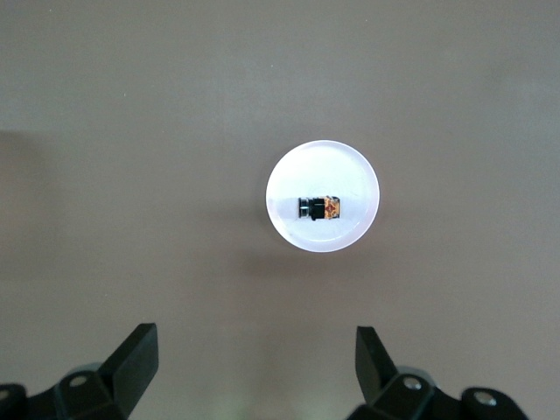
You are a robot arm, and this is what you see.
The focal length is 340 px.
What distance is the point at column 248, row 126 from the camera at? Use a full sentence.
From the viewpoint of this photo, the point at column 248, row 126 is 55.1 cm away.
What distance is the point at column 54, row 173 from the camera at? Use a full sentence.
From the viewpoint of this photo, the point at column 54, row 173 is 56.6 cm away.
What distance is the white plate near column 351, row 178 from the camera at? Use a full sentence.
From the viewpoint of this photo, the white plate near column 351, row 178 is 56.7 cm away.
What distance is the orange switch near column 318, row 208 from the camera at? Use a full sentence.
From the viewpoint of this photo, the orange switch near column 318, row 208 is 54.9 cm away.
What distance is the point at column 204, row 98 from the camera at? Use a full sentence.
From the viewpoint of this photo, the point at column 204, row 98 is 54.3 cm away.
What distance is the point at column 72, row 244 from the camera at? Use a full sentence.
From the viewpoint of this photo, the point at column 72, row 244 is 59.0 cm away.
